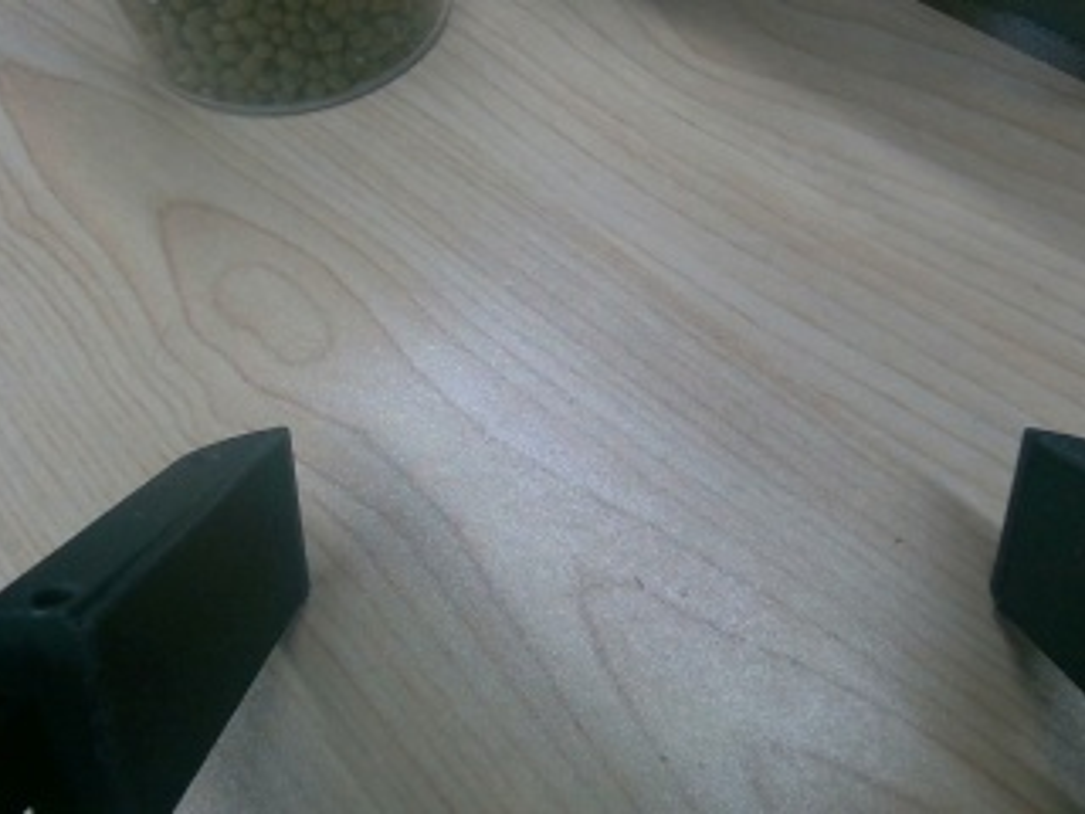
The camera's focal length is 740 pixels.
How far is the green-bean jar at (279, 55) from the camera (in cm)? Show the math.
True size ≈ 4.1 cm
Opposite edges: (150, 55), (418, 55)
Apparent size = 418 − 150 = 268 px
Depth = focal length × true size ÷ apparent size = 740 × 4.1 ÷ 268 = 11.3 cm
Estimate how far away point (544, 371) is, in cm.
9.5
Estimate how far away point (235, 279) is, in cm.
10.3
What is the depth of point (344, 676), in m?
0.08
